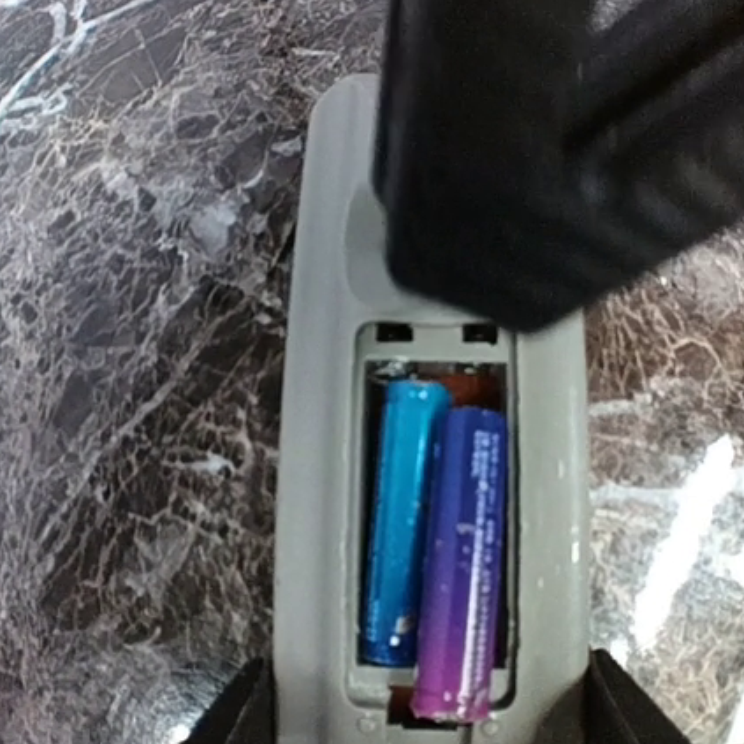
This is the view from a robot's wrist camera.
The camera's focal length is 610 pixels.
How far apart are the fingertips and the violet battery located at <472, 475>? A rough figure will do. Reply in plain English. Roughly 4 centimeters.
Distance and direction, both horizontal and vertical, from the gripper's aim to the blue battery located at <417, 405>? A rough figure will do. Reply in plain English. Just 0 centimeters left and 5 centimeters up.
